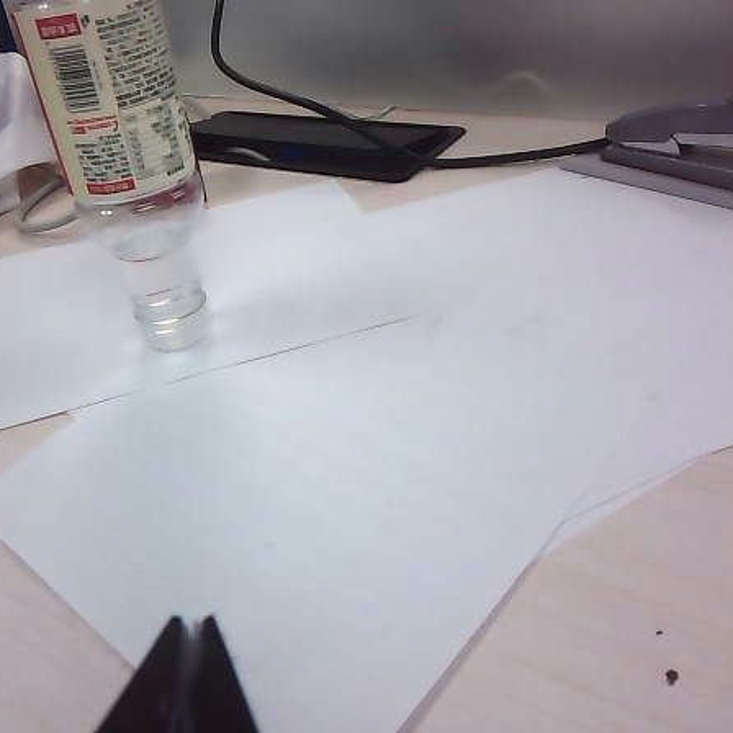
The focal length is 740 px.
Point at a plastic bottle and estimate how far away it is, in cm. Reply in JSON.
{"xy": [80, 4], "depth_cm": 30.3}
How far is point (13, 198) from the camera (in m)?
0.620
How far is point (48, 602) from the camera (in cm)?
27.8
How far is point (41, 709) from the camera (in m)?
0.244
